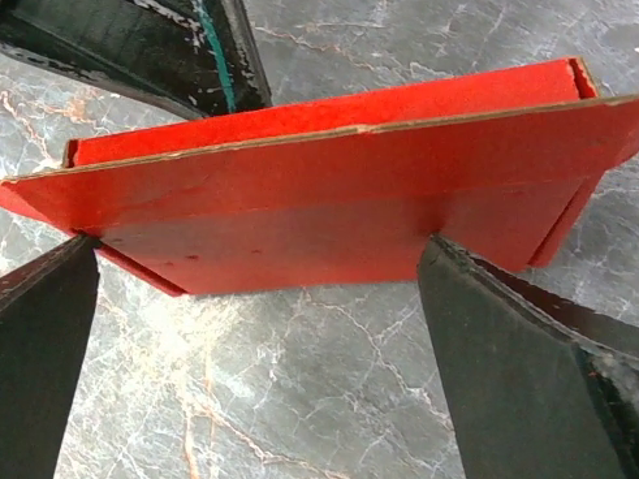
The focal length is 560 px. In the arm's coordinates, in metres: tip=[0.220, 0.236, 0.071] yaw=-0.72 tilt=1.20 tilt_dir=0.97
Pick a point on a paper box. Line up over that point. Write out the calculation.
Paper box: pixel (339, 193)
Where the gripper would land: (256, 244)
Gap right in the image ≈ 0.027 m
Gap up in the image ≈ 0.006 m
Image right, in the arm's axes = (cos(yaw), sin(yaw)) = (cos(-0.72), sin(-0.72)) = (0.752, -0.659)
Image up, in the arm's axes = (-sin(yaw), cos(yaw)) = (0.659, 0.752)
Move = gap right × image right + gap up × image up = 0.027 × (0.752, -0.659) + 0.006 × (0.659, 0.752) = (0.024, -0.013) m
Goal = tip + move = (0.220, 0.236) + (0.024, -0.013) = (0.244, 0.223) m
Distance to move = √(0.024² + (-0.013)²) = 0.027 m
Lined up before moving (within 0.02 m)? 0.027 ≥ 0.02, so no
